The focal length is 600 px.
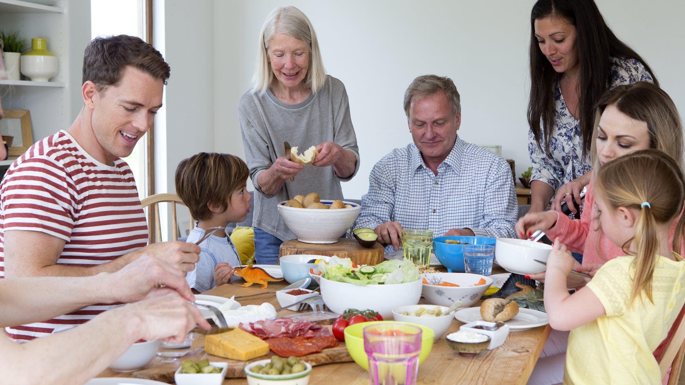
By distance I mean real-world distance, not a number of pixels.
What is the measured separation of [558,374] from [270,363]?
3.53 feet

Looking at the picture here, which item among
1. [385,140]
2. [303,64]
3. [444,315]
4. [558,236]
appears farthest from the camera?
[385,140]

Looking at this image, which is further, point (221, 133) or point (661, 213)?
point (221, 133)

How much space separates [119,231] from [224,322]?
1.85 ft

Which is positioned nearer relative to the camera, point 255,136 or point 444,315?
point 444,315

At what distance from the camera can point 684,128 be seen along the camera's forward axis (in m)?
4.91

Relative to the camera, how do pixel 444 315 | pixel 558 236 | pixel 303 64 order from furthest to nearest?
pixel 303 64 > pixel 558 236 > pixel 444 315

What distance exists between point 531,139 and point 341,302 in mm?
1642

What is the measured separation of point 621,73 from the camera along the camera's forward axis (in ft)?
7.43

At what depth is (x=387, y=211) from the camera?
8.69 ft

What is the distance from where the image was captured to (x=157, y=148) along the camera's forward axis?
5.03 metres

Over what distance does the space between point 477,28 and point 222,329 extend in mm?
4723

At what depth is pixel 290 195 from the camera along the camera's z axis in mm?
2611

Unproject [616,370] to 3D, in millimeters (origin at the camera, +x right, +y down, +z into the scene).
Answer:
(609, 396, 1326)

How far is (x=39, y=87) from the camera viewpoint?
137 inches

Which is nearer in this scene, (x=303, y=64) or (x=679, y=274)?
(x=679, y=274)

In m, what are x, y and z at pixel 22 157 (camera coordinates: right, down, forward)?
(-0.78, -0.09, 1.45)

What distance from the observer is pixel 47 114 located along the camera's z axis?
137 inches

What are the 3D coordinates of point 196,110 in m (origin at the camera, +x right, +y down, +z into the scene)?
(-1.36, -0.77, 5.55)

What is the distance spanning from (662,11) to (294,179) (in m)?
3.94

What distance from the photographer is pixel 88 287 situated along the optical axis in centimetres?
108

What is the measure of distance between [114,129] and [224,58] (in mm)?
4499

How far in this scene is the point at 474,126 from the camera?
5.38m
